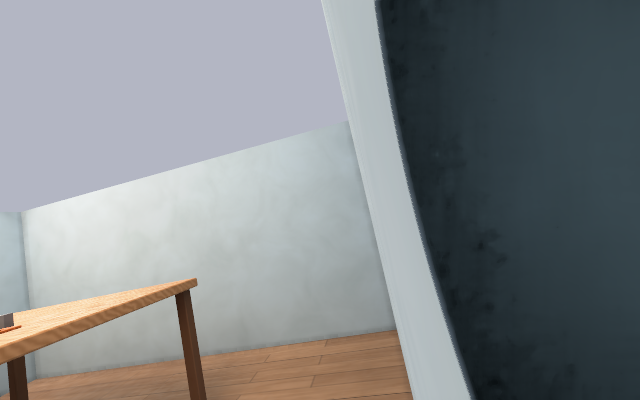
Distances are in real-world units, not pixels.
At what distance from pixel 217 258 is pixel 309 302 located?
901 millimetres

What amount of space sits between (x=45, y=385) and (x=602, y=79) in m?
3.88

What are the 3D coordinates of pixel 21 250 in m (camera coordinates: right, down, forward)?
(-3.092, 0.523, 2.721)

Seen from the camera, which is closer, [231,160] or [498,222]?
[498,222]

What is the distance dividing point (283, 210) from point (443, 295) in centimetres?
198.0

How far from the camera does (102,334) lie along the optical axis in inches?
98.54

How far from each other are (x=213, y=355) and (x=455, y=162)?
2688mm

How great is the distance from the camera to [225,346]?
89.09 inches

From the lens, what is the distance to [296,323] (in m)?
2.16

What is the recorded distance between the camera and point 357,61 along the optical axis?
36mm

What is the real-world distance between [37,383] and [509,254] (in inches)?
158.23

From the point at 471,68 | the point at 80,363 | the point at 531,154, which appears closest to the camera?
the point at 531,154

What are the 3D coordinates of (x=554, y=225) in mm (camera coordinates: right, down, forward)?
(85, 9, 95)

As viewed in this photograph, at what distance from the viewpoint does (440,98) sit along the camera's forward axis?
17.7cm

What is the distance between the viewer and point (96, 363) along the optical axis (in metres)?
2.50

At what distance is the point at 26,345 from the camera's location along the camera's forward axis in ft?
2.52

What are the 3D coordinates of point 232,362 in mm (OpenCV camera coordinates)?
(-682, 1266, 2047)

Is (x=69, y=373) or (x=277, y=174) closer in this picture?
(x=277, y=174)

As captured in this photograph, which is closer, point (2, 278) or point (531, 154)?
point (531, 154)

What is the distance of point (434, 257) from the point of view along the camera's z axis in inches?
12.43

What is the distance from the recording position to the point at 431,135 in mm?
216

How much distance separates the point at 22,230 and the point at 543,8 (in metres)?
4.19

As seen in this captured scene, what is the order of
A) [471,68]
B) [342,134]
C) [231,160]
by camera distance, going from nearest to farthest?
[471,68] < [342,134] < [231,160]
